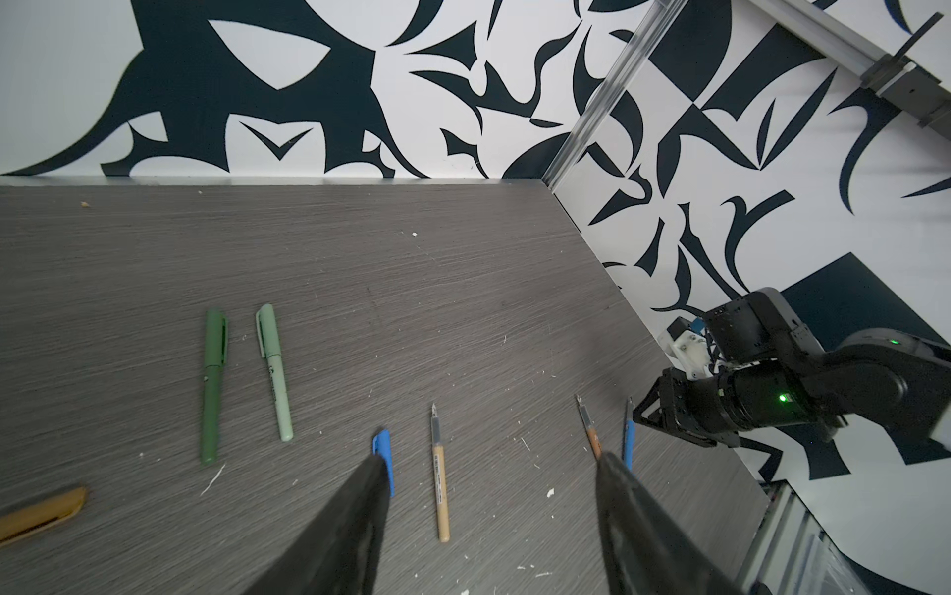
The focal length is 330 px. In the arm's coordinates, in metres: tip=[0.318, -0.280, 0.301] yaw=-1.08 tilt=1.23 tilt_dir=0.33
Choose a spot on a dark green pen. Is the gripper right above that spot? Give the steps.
Dark green pen: pixel (212, 392)
Where the gripper would land: (347, 563)
Gap right in the image ≈ -0.151 m
Gap up in the image ≈ 0.111 m
Image right, in the arm's axes = (cos(yaw), sin(yaw)) = (cos(-1.08), sin(-1.08)) = (0.471, -0.882)
Image up, in the arm's axes = (-sin(yaw), cos(yaw)) = (0.882, 0.471)
Move = gap right × image right + gap up × image up = -0.151 × (0.471, -0.882) + 0.111 × (0.882, 0.471) = (0.027, 0.185) m
Goal = tip + move = (0.318, -0.280) + (0.027, 0.185) = (0.345, -0.095) m
Length of the move = √(0.027² + 0.185²) = 0.187 m
Lined up (within 0.02 m)? 0.187 ≥ 0.02, so no
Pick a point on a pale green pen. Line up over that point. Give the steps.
Pale green pen: pixel (274, 371)
Where the gripper would land: (347, 563)
Gap right in the image ≈ -0.110 m
Gap up in the image ≈ 0.138 m
Image right, in the arm's axes = (cos(yaw), sin(yaw)) = (cos(-1.08), sin(-1.08)) = (0.471, -0.882)
Image up, in the arm's axes = (-sin(yaw), cos(yaw)) = (0.882, 0.471)
Move = gap right × image right + gap up × image up = -0.110 × (0.471, -0.882) + 0.138 × (0.882, 0.471) = (0.070, 0.162) m
Goal = tip + move = (0.318, -0.280) + (0.070, 0.162) = (0.388, -0.118) m
Length of the move = √(0.070² + 0.162²) = 0.176 m
Lined up before the move (within 0.02 m)? 0.176 ≥ 0.02, so no
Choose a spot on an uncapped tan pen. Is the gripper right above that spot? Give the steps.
Uncapped tan pen: pixel (440, 474)
Where the gripper would land: (347, 563)
Gap right in the image ≈ 0.073 m
Gap up in the image ≈ 0.070 m
Image right, in the arm's axes = (cos(yaw), sin(yaw)) = (cos(-1.08), sin(-1.08)) = (0.471, -0.882)
Image up, in the arm's axes = (-sin(yaw), cos(yaw)) = (0.882, 0.471)
Move = gap right × image right + gap up × image up = 0.073 × (0.471, -0.882) + 0.070 × (0.882, 0.471) = (0.096, -0.031) m
Goal = tip + move = (0.318, -0.280) + (0.096, -0.031) = (0.414, -0.311) m
Length of the move = √(0.096² + (-0.031)²) = 0.101 m
Lined up (within 0.02 m)? 0.101 ≥ 0.02, so no
